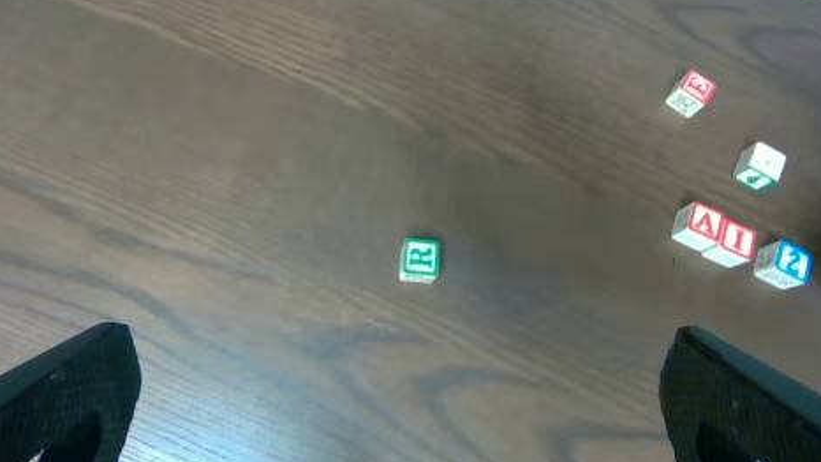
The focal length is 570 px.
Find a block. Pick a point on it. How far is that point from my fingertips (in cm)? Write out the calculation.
Where the fingertips would meet: pixel (389, 354), depth ≈ 9.5 cm
Block: pixel (784, 260), depth ≈ 49.5 cm
Ahead = object depth - fingertip depth = 49.5 - 9.5 = 40.0 cm
Right of the fingertips ≈ 34.1 cm
Down from the fingertips ≈ 6.1 cm
Distance = √(ahead² + right² + down²) = √(40.0² + 34.1² + 6.1²) = 52.9 cm
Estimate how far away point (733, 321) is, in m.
0.502
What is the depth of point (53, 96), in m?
0.539
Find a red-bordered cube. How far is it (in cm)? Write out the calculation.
Location: (698, 223)
Edges: (690, 245), (706, 206)
Apparent size = √((706 - 690)² + (245 - 206)²) = 42 px
Real size ≈ 3.8 cm
Distance = focal length · real size / apparent size = 570 · 3.8 / 42 = 51.6 cm
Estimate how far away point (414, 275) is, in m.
0.473
